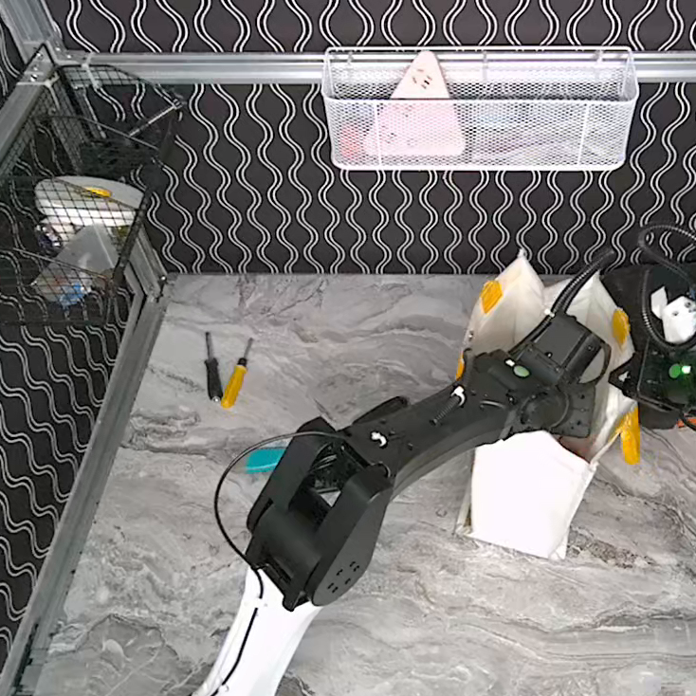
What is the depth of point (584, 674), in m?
0.828
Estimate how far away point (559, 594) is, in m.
0.891
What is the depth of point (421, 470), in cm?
60.8
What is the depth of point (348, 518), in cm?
53.5
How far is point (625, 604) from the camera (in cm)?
88.0
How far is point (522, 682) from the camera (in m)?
0.825
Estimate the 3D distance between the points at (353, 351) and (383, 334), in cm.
5.6
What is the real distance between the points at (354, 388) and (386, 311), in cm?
15.3
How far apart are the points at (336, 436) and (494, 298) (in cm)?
39.5
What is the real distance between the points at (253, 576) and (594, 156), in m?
0.660
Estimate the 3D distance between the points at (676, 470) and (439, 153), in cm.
54.6
